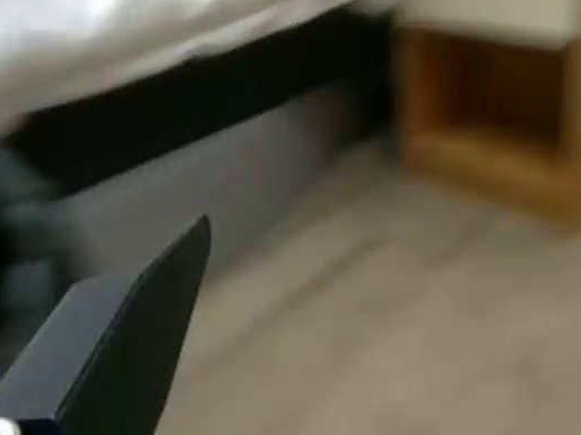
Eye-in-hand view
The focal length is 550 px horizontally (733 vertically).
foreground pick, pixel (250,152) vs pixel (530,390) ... pixel (530,390)
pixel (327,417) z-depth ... 723 mm
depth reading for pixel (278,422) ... 732 mm
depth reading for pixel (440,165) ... 1151 mm
